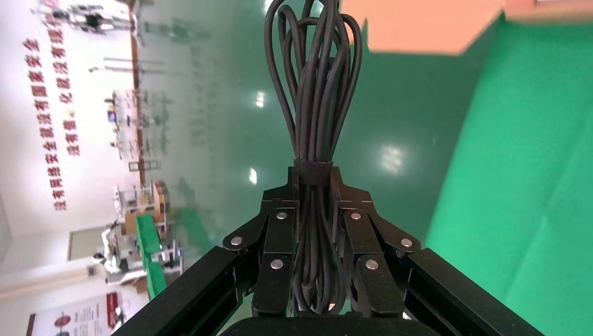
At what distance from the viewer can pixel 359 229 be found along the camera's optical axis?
113 mm

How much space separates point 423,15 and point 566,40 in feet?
0.48

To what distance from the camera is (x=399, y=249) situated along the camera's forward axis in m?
0.10

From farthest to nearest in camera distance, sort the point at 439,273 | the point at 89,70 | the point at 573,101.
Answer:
1. the point at 89,70
2. the point at 573,101
3. the point at 439,273

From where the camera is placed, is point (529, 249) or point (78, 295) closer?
point (529, 249)

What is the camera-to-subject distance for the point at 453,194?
1.306 ft

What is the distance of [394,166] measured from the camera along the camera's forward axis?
469 mm

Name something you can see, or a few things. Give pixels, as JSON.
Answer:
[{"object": "data cable", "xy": [312, 85]}]

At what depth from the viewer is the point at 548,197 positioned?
0.31 m

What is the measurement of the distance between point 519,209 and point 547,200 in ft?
0.09

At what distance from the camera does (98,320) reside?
17.340 ft

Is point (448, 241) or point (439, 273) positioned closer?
point (439, 273)

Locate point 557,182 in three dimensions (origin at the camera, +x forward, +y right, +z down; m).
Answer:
(0.308, 0.266, 0.011)

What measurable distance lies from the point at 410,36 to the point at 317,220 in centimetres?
33.9

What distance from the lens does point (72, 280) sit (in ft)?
18.87

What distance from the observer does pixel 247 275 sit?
0.11 metres

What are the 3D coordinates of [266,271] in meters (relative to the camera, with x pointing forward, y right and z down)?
(0.092, -0.009, 0.030)

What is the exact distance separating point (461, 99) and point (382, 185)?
178 millimetres
